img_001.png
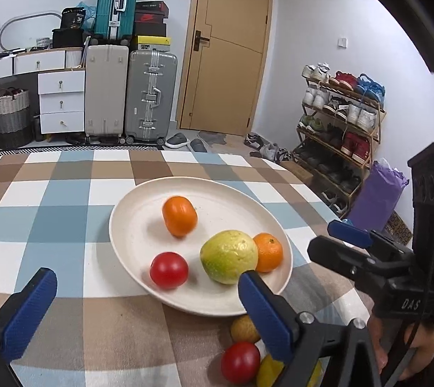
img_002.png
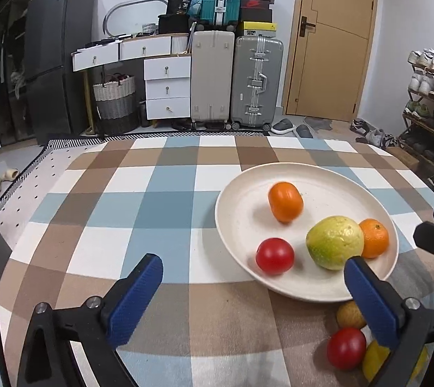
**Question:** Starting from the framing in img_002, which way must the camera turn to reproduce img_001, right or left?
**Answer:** Right

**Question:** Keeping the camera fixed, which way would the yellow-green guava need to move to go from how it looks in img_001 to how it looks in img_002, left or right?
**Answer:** Right

